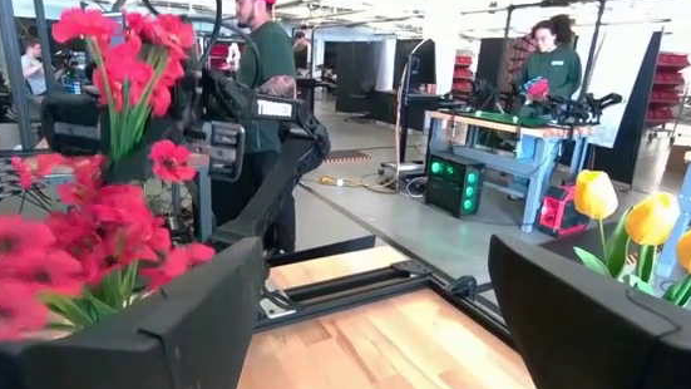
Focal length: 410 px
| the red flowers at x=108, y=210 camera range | 0.306 m |
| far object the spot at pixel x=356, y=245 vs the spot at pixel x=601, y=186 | the spot at pixel x=356, y=245 |
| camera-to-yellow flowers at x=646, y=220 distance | 0.339 m |
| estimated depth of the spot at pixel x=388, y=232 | 3.129 m |
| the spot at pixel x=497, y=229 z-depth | 3.324 m |
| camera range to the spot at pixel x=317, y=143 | 0.737 m |
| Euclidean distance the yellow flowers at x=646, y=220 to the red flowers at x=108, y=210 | 0.431 m |
